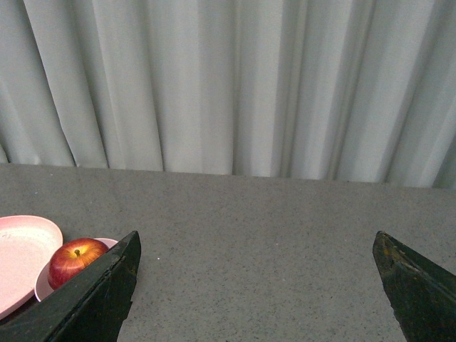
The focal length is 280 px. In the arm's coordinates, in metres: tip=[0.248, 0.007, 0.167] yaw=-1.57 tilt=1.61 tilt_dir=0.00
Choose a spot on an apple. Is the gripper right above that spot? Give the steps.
Apple: at (73, 256)
Spot straight below the gripper: below the image
Gap right in the image ≈ -0.210 m
Gap up in the image ≈ 0.192 m
Image right, in the arm's axes = (cos(yaw), sin(yaw)) = (cos(-1.57), sin(-1.57)) = (0.001, -1.000)
Image up, in the arm's axes = (-sin(yaw), cos(yaw)) = (1.000, 0.001)
Move = gap right * image right + gap up * image up = -0.210 * (0.001, -1.000) + 0.192 * (1.000, 0.001) = (0.192, 0.210) m
Target = tip + move = (0.248, 0.007) + (0.192, 0.210) = (0.440, 0.217) m
Distance to move = sqrt(0.192^2 + 0.210^2) = 0.285 m
Lined up (within 0.02 m)? 0.285 >= 0.02, so no
